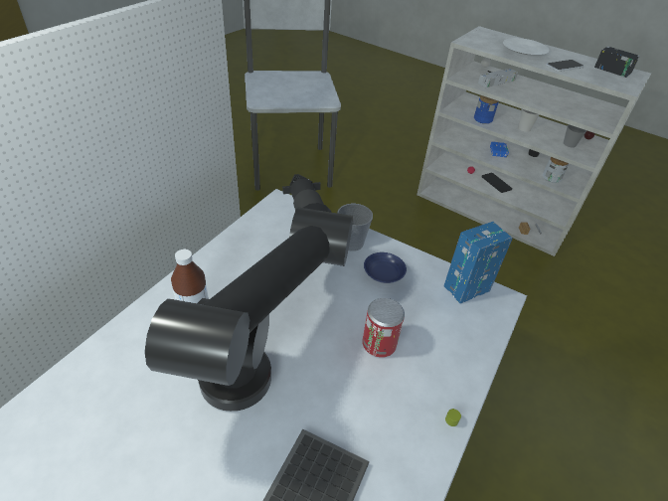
The box seen at 476,261 is at a depth of 102.8 centimeters.
Of the bowl seen at 385,267 and the spot at pixel 263,429, the more remote from the camera is the bowl seen at 385,267.
Looking at the can seen at 383,327 and the cup seen at 358,219, what sits nearer the lens is the can.
In camera coordinates, the spot at pixel 433,161 has a depth of 247.4 centimeters.
Measured from the camera, the spot at pixel 80,266 is 109.8 centimeters away.
The spot at pixel 434,188 lies at roughly 257.1 centimeters from the camera.
In this image, the depth of the spot at pixel 258,356 is roughly 83.6 centimeters.
